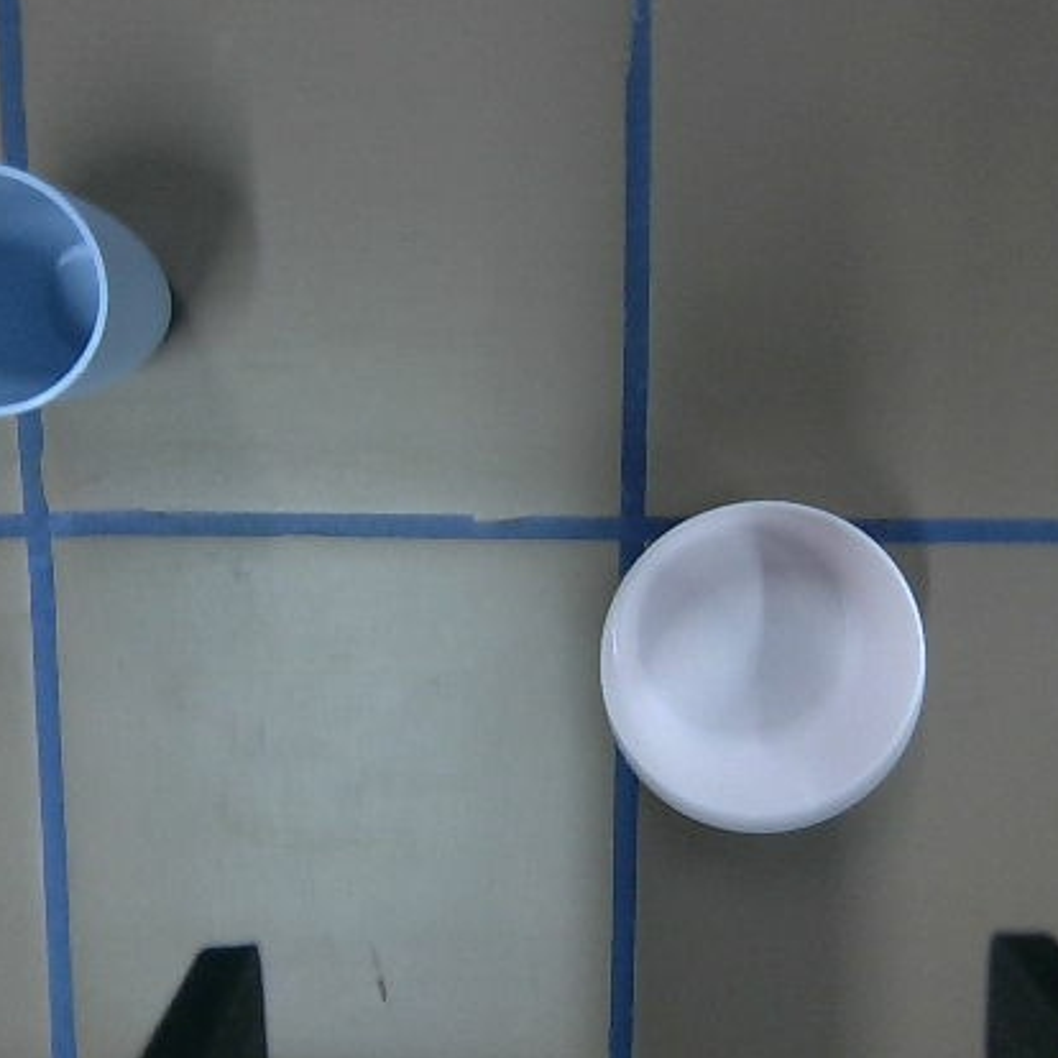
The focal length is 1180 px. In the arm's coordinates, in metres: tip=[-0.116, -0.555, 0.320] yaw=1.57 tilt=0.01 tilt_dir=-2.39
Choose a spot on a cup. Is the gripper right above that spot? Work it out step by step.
Cup: pixel (11, 300)
Spot straight below the gripper: (570, 598)
Offset right in the picture ~ -0.207 m
Offset up in the picture ~ 0.119 m
Picture right, in the arm's axes = (cos(yaw), sin(yaw)) = (cos(1.57), sin(1.57)) = (0.001, 1.000)
Picture up, in the arm's axes = (-sin(yaw), cos(yaw)) = (-1.000, 0.001)
Move = offset right * picture right + offset up * picture up = -0.207 * (0.001, 1.000) + 0.119 * (-1.000, 0.001) = (-0.119, -0.207) m
Goal = tip + move = (-0.116, -0.555) + (-0.119, -0.207) = (-0.235, -0.762) m
Distance to move = sqrt((-0.119)**2 + (-0.207)**2) = 0.239 m
Lined up (within 0.02 m)? 0.239 >= 0.02, so no
